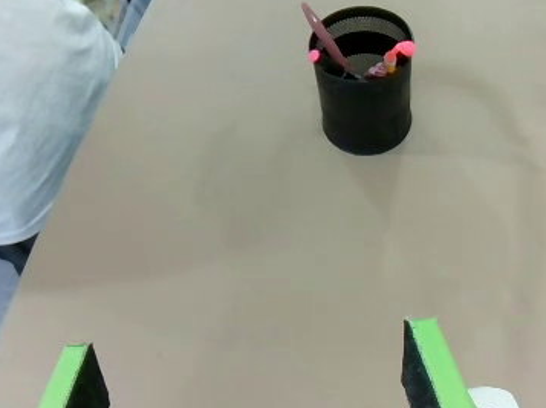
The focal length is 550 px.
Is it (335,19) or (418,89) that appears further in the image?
(418,89)

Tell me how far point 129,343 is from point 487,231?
0.308 m

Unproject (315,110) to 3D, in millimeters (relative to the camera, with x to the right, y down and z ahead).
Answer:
(41, -88, 519)

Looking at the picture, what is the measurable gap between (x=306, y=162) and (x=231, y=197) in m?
0.073

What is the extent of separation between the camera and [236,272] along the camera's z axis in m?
0.455

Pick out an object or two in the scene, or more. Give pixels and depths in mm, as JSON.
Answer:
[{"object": "pen holder", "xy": [364, 106], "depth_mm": 425}]

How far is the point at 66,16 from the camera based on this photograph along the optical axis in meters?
0.623

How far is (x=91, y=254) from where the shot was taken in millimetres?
488

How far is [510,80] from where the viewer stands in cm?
49.6

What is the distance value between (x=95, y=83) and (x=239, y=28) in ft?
0.705

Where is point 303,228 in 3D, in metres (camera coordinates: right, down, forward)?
(0.026, 0.020, 0.463)

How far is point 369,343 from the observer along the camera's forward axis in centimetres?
40.7

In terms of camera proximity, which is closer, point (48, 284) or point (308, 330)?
point (308, 330)

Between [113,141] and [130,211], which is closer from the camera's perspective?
[130,211]

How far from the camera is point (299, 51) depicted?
55.9cm

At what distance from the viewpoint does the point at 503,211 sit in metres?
0.436

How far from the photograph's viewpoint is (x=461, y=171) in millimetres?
461

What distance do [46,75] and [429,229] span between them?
45.2 centimetres
